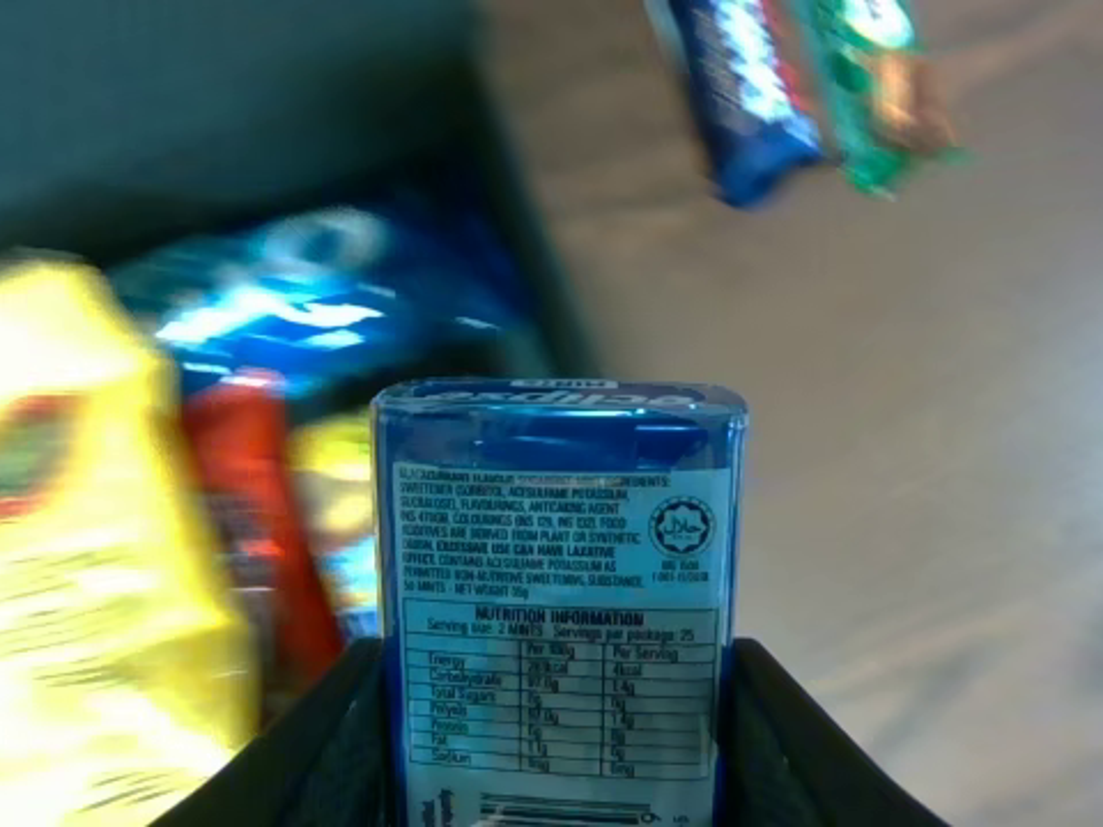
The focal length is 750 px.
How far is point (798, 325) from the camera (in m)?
0.246
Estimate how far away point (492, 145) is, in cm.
22.7
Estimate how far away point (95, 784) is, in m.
0.148
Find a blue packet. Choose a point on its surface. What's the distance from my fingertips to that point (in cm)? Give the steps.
Where the fingertips would meet: at (540, 678), depth ~ 9.5 cm
Blue packet: at (559, 481), depth ~ 7.5 cm
Ahead = object depth - fingertip depth = 7.5 - 9.5 = -2.0 cm
Right of the fingertips ~ 0.2 cm
Down from the fingertips ~ -2.7 cm
Total distance = sqrt(ahead**2 + right**2 + down**2) = sqrt((-2.0)**2 + 0.2**2 + (-2.7)**2) = 3.4 cm
